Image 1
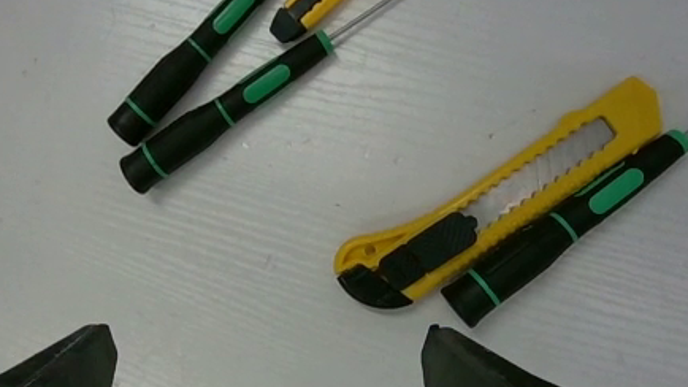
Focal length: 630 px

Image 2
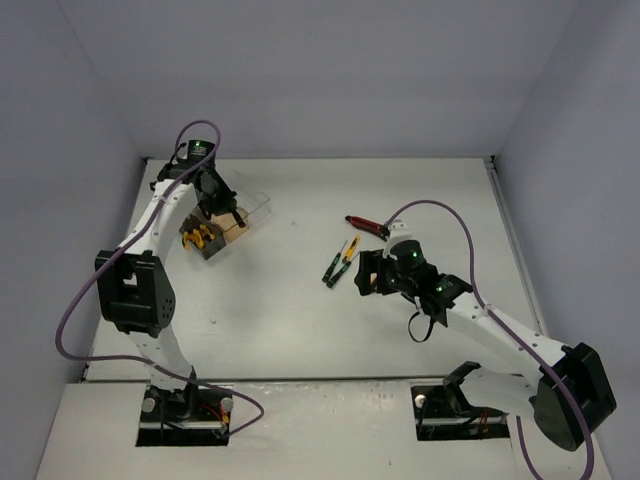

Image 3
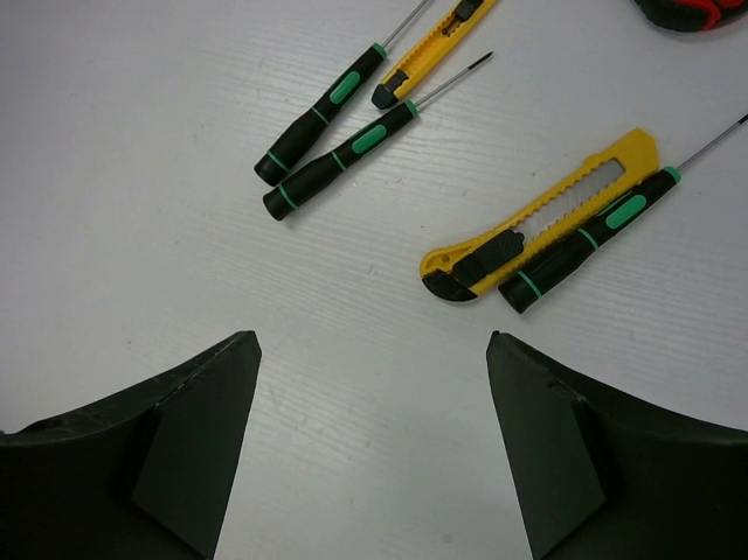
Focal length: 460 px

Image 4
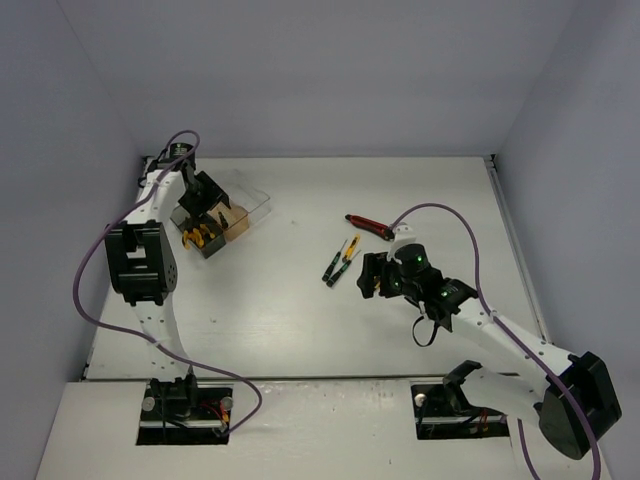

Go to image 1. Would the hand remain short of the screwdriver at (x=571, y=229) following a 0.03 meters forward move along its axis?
yep
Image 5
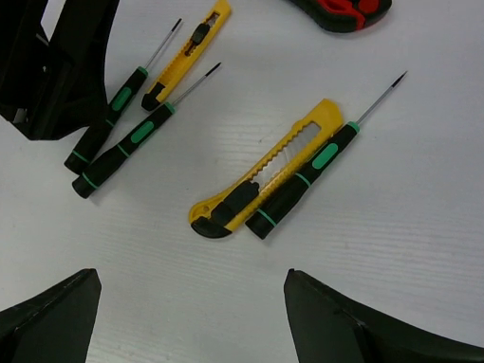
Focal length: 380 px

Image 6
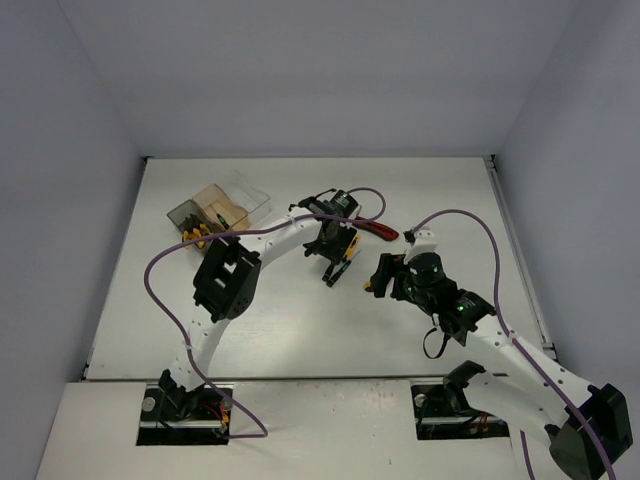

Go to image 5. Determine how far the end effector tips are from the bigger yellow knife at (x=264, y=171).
0.136 meters
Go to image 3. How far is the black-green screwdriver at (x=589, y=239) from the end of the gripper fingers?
0.128 meters
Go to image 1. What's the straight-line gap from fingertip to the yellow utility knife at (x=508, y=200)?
0.126 meters
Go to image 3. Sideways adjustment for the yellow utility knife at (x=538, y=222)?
0.083 meters right
